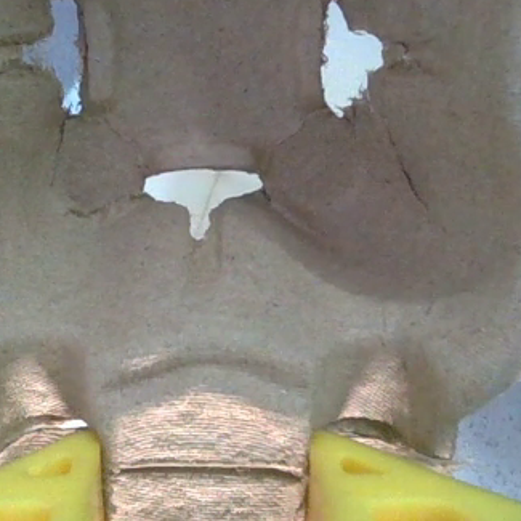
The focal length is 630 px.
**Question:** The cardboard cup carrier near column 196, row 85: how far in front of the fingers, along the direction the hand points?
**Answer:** Estimated 0.043 meters.

